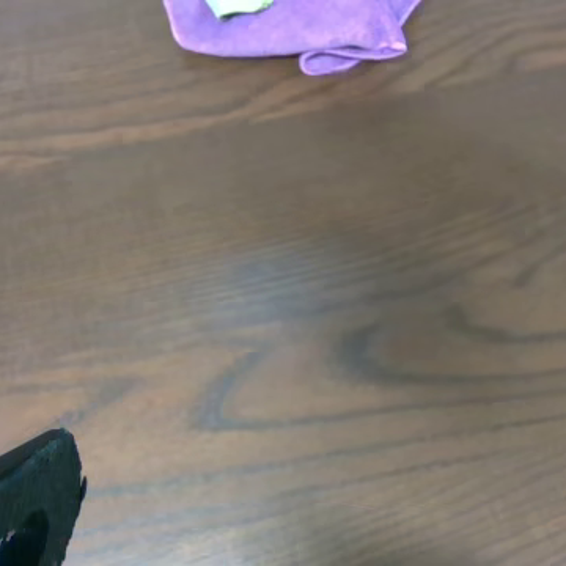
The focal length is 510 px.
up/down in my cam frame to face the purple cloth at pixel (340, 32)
Up
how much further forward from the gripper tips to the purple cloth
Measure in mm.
354 millimetres
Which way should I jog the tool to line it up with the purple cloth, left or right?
Right
